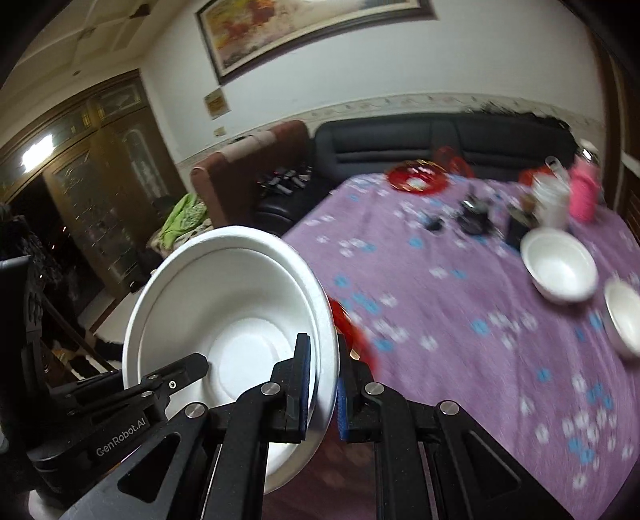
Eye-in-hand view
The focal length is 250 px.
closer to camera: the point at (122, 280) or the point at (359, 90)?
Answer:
the point at (359, 90)
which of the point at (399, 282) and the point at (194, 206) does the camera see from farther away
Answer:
the point at (194, 206)
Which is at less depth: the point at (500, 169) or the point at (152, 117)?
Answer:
the point at (500, 169)
